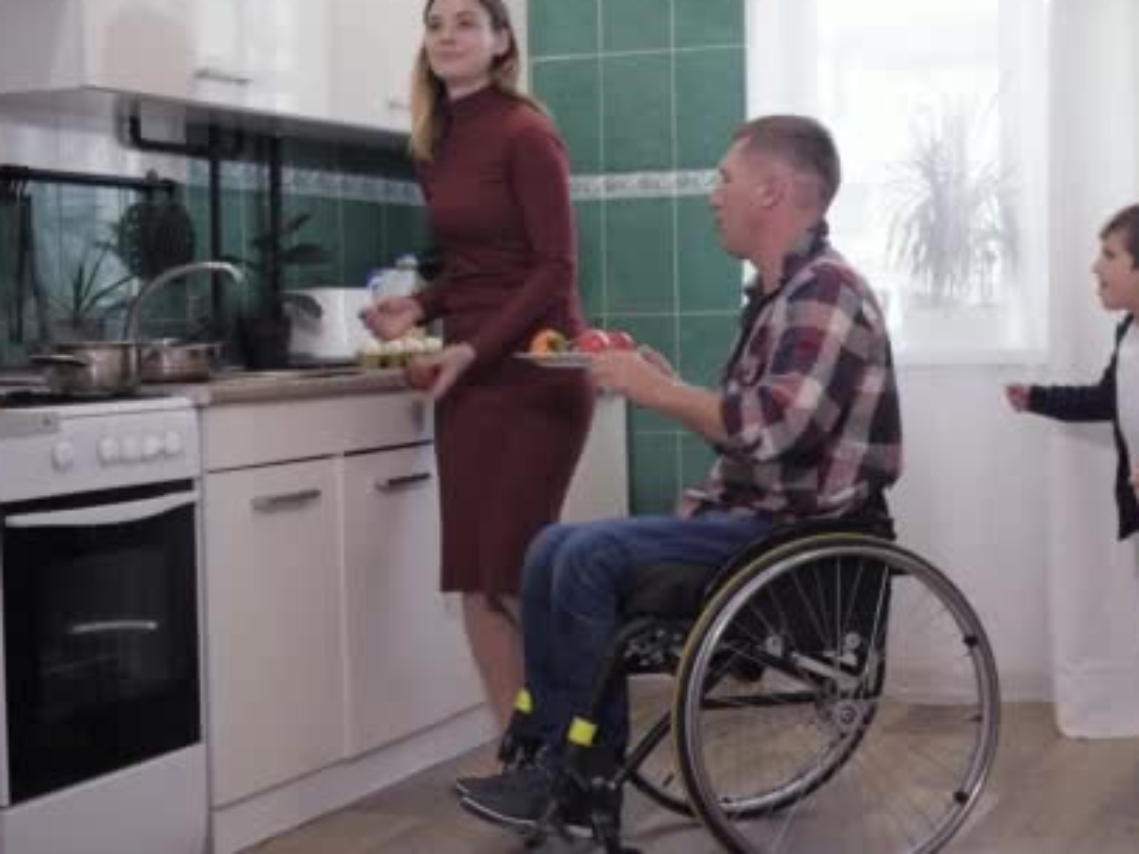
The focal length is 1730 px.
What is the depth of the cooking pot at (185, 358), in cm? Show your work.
Edges: (138, 361), (221, 361)
Physical size: about 13.4 cm
Size in the image = 221 - 138 = 83 px
Distance = focal length * physical size / size in the image = 1730 * 13.4 / 83 = 279.3 cm
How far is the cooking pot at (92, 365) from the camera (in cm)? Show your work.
Edges: (31, 363), (137, 361)
Physical size: about 16.1 cm
Size in the image = sqrt((137 - 31)^2 + (363 - 361)^2) = 106 px
Distance = focal length * physical size / size in the image = 1730 * 16.1 / 106 = 262.8 cm
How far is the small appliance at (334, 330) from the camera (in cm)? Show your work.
Edges: (287, 339), (374, 339)
Physical size: about 17.9 cm
Size in the image = 374 - 287 = 87 px
Distance = focal length * physical size / size in the image = 1730 * 17.9 / 87 = 355.9 cm
